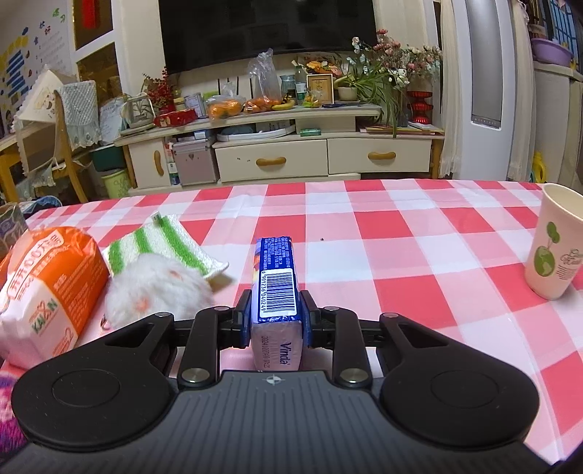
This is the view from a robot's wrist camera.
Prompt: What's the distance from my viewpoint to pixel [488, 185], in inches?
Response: around 12.3 inches

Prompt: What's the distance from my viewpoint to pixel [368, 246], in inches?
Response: around 9.1 inches

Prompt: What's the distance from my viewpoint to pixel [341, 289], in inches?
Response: around 7.5 inches

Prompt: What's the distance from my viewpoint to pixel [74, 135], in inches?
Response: around 45.2 inches

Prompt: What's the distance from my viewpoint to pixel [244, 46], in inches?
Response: around 46.3 inches

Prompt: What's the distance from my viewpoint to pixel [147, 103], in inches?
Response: around 50.5 inches

